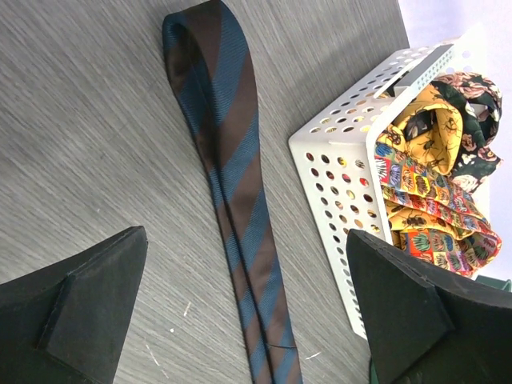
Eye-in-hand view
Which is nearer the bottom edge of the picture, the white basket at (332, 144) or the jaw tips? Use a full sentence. The jaw tips are closer to the bottom edge than the white basket at (332, 144).
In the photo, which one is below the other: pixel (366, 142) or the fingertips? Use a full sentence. The fingertips appear below pixel (366, 142) in the photo.
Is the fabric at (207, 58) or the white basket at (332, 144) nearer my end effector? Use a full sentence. Of the fabric at (207, 58) and the white basket, the one with less distance to the fingertips is the fabric.
